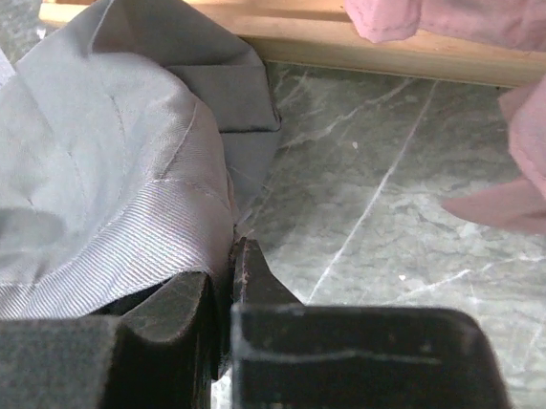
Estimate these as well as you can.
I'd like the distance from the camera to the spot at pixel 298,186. About 34.4 centimetres.
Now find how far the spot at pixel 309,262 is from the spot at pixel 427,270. About 8.9 centimetres.
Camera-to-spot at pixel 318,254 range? About 33.8 centimetres.
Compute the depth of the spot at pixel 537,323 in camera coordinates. About 29.6 centimetres.
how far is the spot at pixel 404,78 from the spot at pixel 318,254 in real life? About 15.3 centimetres.
